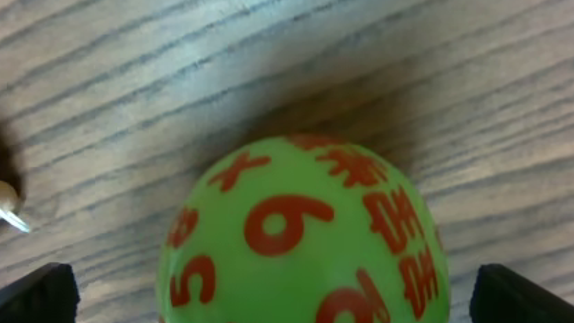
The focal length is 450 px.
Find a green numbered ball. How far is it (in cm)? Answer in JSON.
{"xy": [304, 280], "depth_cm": 7.3}
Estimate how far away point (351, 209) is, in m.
0.079
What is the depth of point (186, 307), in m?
0.081
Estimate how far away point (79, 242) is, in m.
0.144
